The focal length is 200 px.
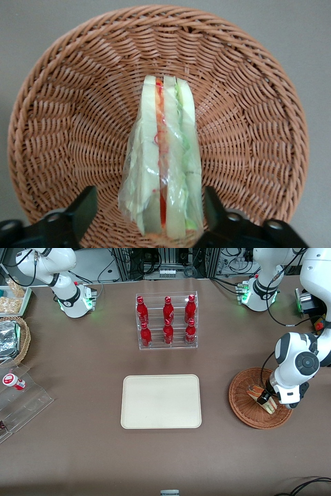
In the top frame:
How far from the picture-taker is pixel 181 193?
0.432 ft

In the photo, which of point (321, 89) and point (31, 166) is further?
point (321, 89)

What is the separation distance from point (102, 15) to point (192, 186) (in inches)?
6.27

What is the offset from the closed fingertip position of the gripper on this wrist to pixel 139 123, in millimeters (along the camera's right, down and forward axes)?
(-11, -55, 3)

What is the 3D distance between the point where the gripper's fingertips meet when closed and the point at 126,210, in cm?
3.6

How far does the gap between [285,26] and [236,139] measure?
137 millimetres

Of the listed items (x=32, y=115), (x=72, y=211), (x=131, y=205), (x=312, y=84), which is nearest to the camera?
(x=72, y=211)

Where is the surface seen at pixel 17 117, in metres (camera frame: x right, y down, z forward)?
(-0.143, -0.009, 0.192)

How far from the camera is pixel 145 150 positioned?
149mm

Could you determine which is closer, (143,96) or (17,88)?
(143,96)

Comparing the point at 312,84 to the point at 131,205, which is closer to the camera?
the point at 131,205

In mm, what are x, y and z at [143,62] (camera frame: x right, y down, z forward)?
(-26, -70, 219)

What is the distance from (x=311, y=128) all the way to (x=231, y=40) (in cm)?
15.6

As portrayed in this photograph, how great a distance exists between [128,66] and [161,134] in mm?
104

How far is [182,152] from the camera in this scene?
0.15m

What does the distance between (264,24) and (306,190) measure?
21.0cm

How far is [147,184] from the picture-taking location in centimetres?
13.5

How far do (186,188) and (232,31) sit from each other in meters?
0.14

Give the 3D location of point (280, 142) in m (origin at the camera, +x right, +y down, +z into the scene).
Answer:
(0.115, 0.016, 0.202)

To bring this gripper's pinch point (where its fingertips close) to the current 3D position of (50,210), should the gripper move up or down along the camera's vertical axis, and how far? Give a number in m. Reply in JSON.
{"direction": "down", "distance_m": 0.041}

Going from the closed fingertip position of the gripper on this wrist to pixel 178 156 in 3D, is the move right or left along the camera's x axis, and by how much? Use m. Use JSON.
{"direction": "right", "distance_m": 0.021}

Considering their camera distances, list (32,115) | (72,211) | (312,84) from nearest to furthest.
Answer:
(72,211) → (32,115) → (312,84)

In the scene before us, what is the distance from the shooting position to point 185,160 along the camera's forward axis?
14.8 centimetres

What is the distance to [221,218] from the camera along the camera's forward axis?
0.11m

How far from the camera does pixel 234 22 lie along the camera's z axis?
224 millimetres

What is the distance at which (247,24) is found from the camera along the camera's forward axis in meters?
0.22

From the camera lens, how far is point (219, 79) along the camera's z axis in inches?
8.62
